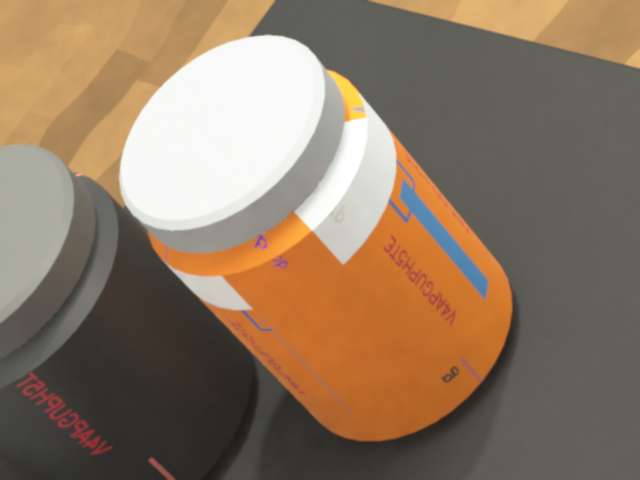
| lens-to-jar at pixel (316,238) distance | 696 mm. |
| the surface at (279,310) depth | 711 mm. |
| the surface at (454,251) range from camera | 736 mm. |
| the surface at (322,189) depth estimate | 695 mm. |
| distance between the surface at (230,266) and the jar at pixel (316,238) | 25 mm. |
